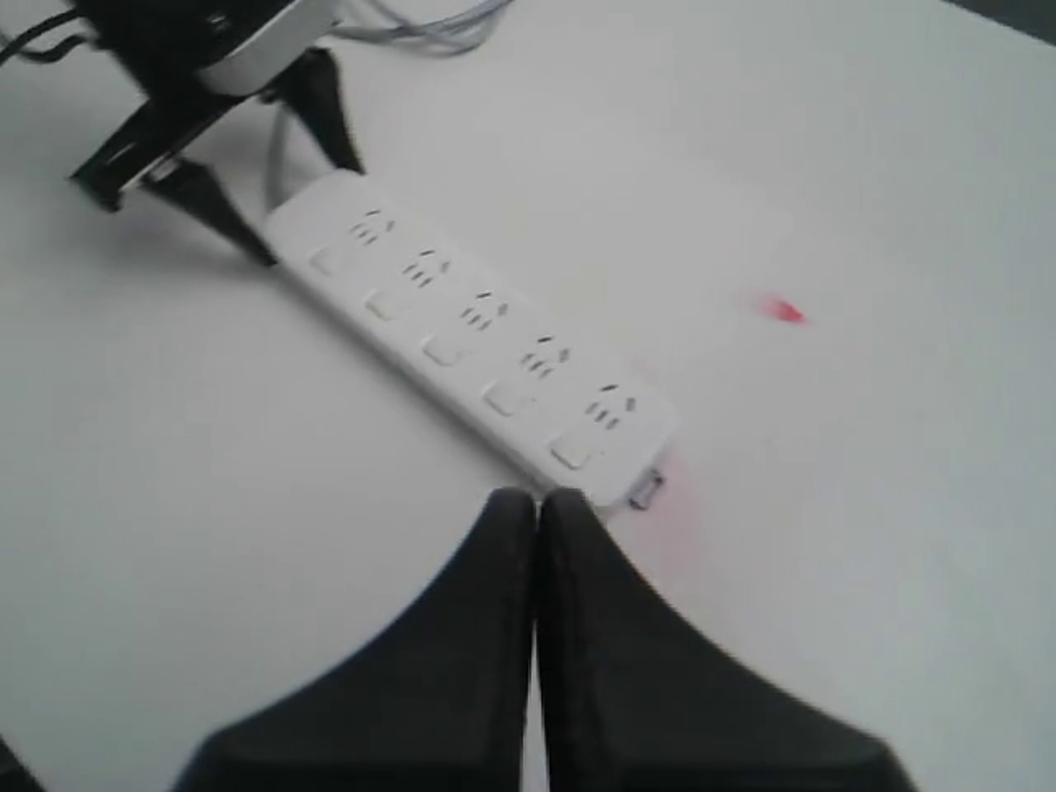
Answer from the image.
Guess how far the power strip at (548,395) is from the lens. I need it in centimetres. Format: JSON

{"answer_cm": 40}

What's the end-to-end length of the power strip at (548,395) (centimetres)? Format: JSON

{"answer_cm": 26}

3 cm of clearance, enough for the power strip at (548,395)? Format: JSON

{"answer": false}

